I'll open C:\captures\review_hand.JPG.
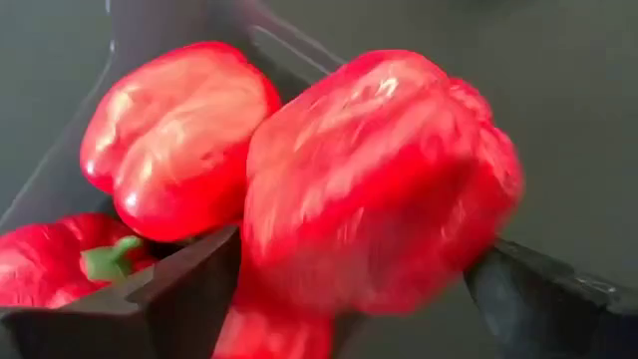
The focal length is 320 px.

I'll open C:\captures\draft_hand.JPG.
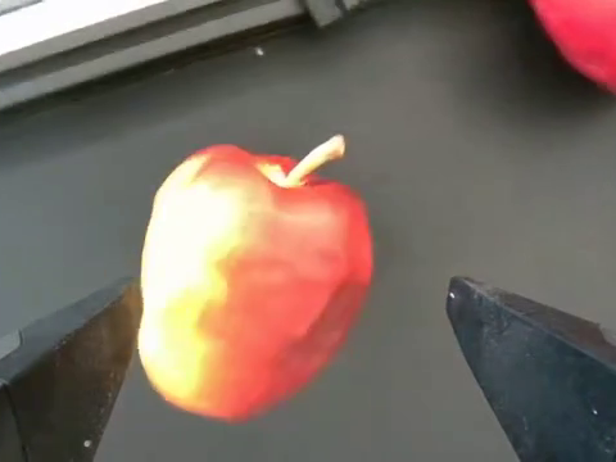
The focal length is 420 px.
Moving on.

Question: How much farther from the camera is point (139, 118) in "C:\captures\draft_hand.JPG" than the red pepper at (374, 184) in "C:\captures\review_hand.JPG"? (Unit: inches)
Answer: 5.1 inches.

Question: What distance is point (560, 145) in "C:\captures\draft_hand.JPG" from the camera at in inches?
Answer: 8.3 inches.

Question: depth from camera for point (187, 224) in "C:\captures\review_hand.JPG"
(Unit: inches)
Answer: 4.2 inches.

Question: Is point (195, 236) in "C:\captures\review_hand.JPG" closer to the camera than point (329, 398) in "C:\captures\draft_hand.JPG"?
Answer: Yes.

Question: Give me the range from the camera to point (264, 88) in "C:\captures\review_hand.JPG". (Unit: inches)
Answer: 4.6 inches.

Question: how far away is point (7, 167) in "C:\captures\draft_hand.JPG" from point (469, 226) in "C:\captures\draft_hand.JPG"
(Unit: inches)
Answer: 9.4 inches.

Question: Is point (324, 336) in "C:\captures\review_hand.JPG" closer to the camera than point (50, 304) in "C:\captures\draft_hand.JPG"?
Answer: Yes.

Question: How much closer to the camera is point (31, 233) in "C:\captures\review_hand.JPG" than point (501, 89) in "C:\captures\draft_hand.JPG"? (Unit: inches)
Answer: 3.4 inches.

